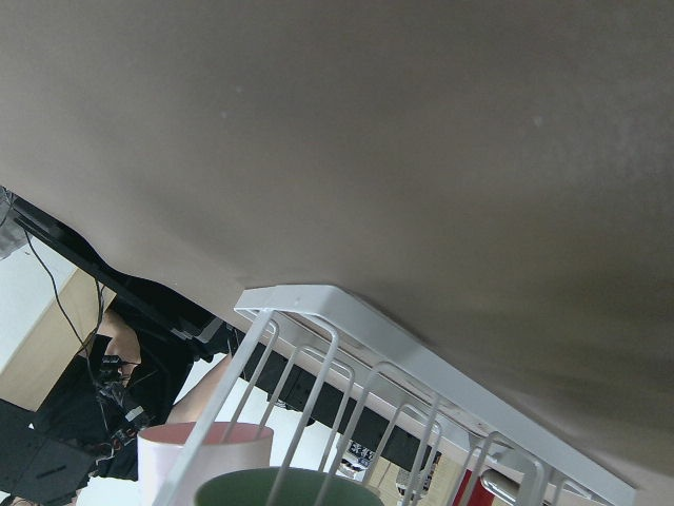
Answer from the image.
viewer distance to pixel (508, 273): 11.7cm
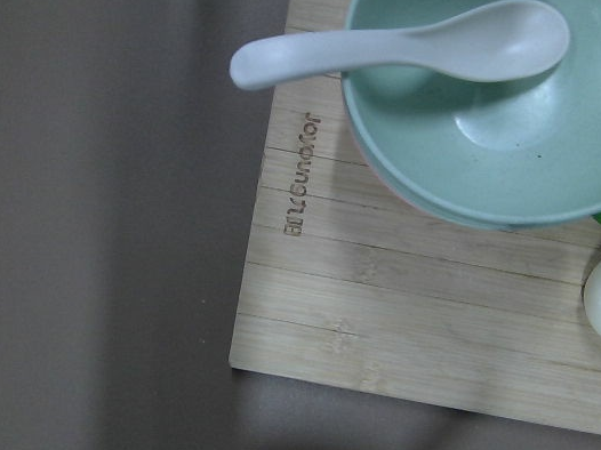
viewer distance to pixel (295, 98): 30.5cm
